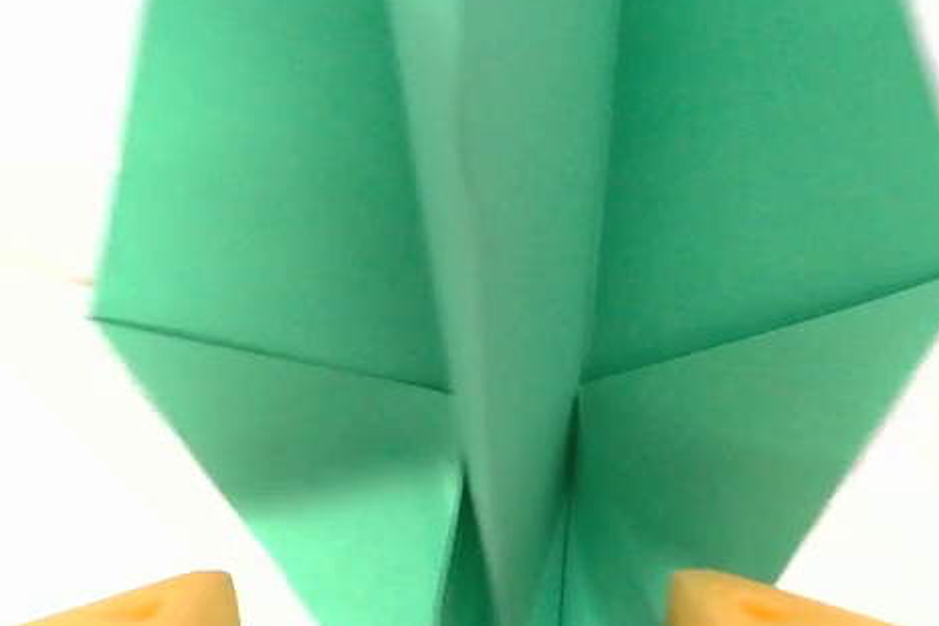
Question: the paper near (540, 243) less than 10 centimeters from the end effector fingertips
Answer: Yes.

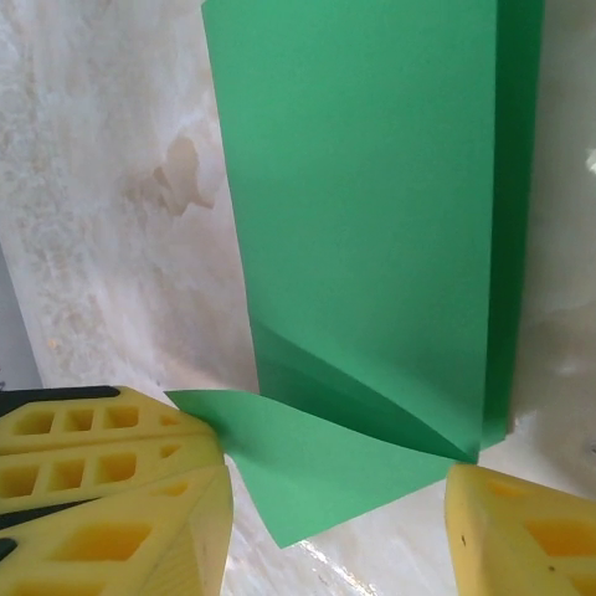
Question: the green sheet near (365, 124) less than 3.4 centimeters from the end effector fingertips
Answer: No.

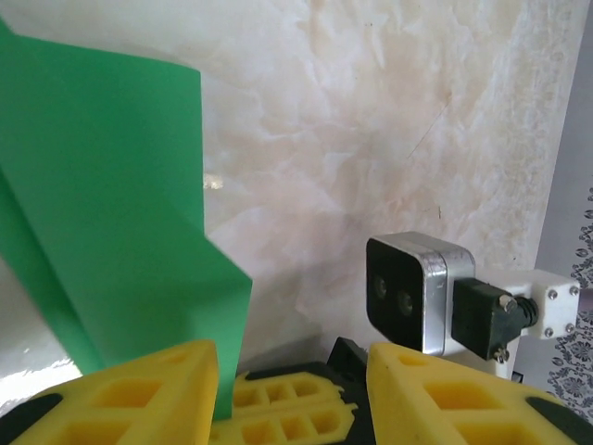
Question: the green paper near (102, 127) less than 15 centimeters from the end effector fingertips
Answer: Yes.

